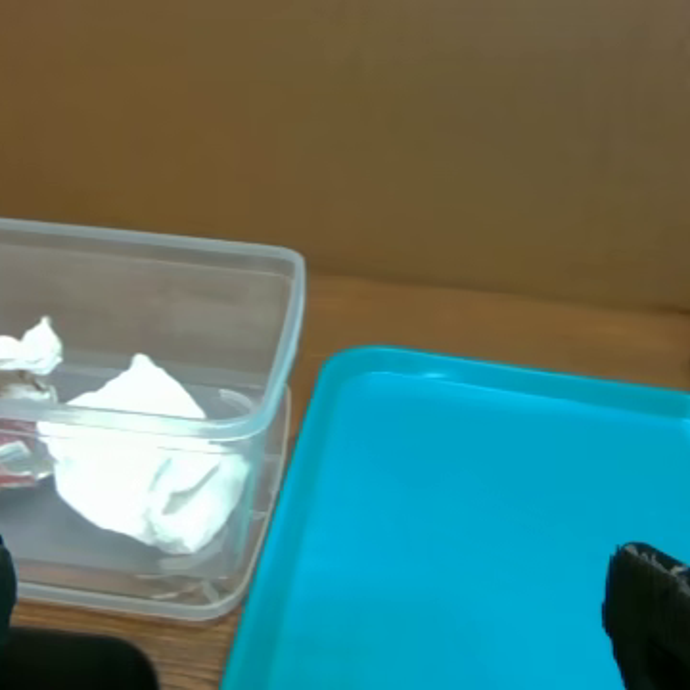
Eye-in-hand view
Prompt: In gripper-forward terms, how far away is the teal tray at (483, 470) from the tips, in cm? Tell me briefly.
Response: Approx. 23.4 cm.

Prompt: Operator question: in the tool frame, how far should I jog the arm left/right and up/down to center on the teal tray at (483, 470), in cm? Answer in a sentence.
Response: It's 10.3 cm right and 15.9 cm down in the gripper's frame.

